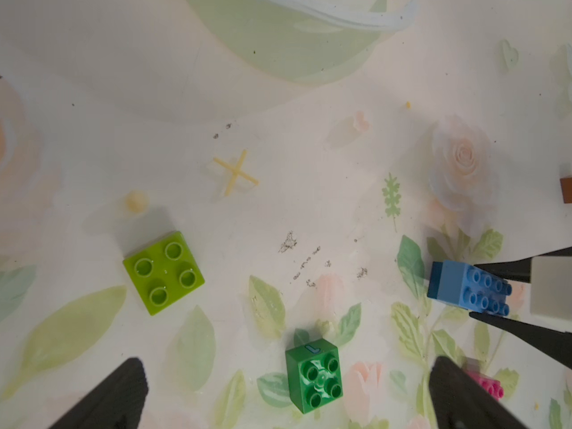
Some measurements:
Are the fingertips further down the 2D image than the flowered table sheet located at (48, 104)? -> Yes.
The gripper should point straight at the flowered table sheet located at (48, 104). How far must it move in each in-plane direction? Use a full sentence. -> The end effector points straight at the flowered table sheet after shifting 130 mm to the left and 61 mm up.
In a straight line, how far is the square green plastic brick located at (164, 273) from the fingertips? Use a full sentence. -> Measured from the fingertips, the square green plastic brick located at (164, 273) is 97 mm away.
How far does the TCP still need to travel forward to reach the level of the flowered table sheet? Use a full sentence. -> Looking down the gripper's axis, the fingertips are behind the flowered table sheet by 105 mm.
